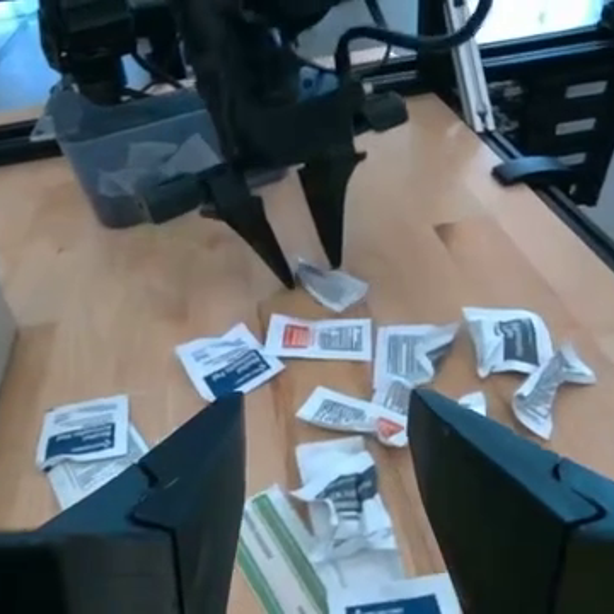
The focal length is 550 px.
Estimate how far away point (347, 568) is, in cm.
23.0
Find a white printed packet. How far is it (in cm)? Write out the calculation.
Pixel: (330, 340)
Edge pixels: (267, 335), (371, 341)
Apparent size = sqrt((371 - 267)^2 + (341 - 335)^2) = 104 px
True size: about 6.4 cm
Distance = focal length * true size / apparent size = 550 * 6.4 / 104 = 33.8 cm
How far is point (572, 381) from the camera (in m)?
0.290
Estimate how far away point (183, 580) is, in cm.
6.0
